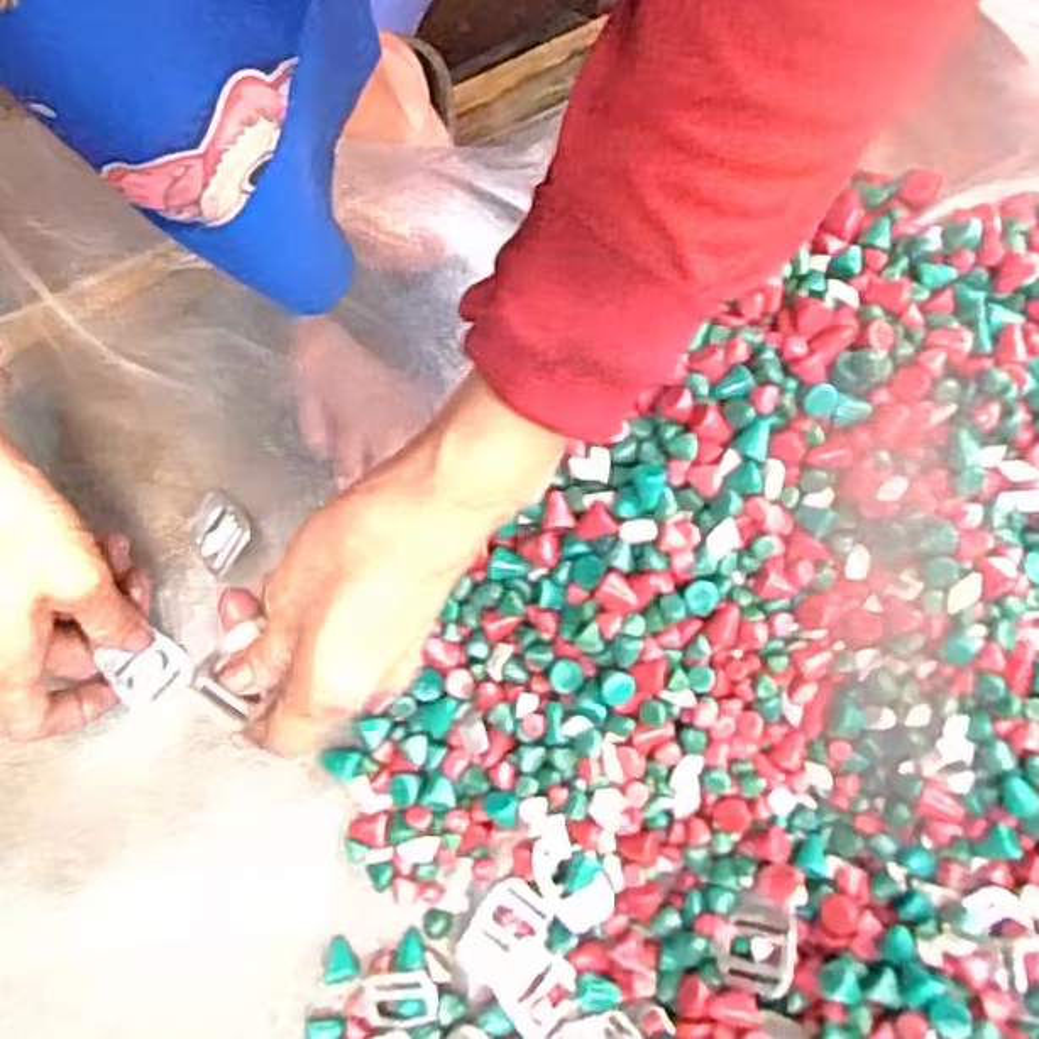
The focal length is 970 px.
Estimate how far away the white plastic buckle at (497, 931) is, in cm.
38.9
